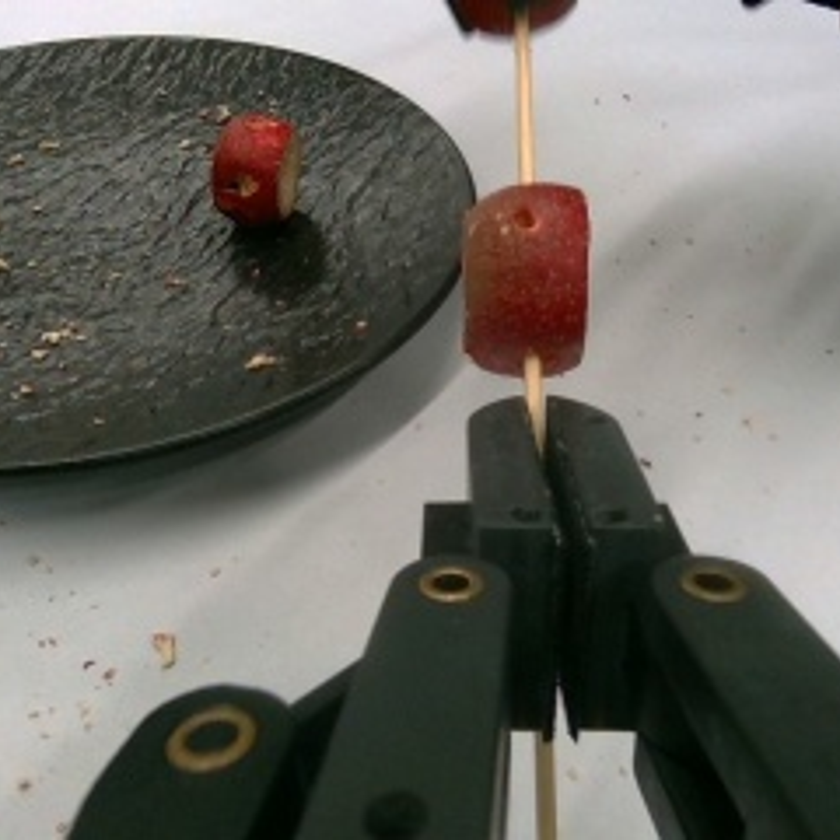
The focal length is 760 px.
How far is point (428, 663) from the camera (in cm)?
6.1
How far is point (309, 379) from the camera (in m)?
0.169
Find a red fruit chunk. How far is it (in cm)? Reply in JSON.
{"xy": [526, 236], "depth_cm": 9.6}
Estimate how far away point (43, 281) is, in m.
0.204
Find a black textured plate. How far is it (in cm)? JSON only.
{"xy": [96, 330], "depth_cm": 19.1}
